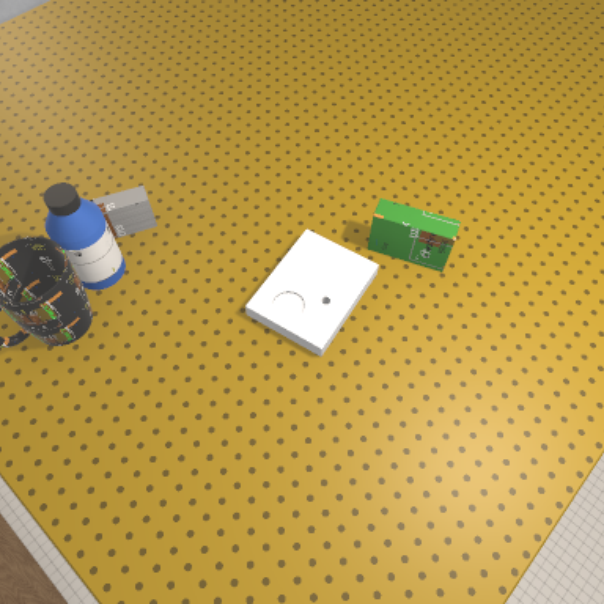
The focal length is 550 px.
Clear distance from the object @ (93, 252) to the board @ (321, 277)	15 cm
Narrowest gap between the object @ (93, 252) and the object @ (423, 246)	27 cm
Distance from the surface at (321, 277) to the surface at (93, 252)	23 cm
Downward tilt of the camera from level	59 degrees
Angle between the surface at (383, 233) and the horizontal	90 degrees
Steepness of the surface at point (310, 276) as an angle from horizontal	0 degrees
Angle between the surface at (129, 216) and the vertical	0 degrees
